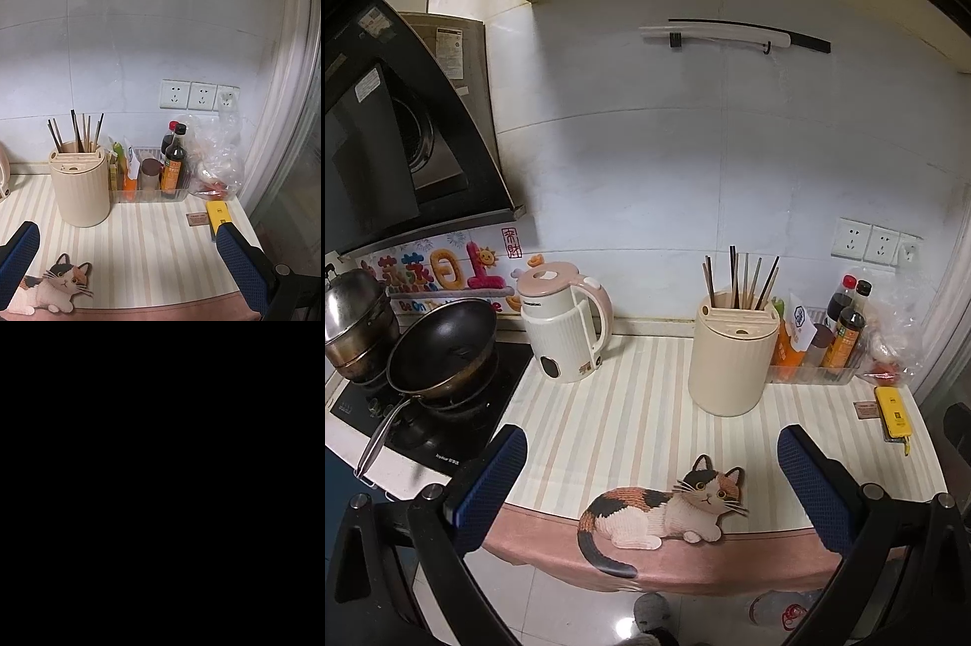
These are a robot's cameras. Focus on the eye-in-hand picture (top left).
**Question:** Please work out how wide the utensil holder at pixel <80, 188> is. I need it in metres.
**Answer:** ~0.134 m

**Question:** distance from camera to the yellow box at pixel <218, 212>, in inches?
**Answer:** ~22.7 in

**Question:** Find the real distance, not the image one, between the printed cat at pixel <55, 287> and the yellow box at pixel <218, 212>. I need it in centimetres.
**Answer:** ~47.7 cm

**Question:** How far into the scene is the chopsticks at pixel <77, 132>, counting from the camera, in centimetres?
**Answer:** ~51.5 cm

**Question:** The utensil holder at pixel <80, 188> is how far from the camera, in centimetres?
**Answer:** ~46.1 cm

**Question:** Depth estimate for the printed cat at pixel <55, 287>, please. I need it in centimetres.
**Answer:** ~40.3 cm

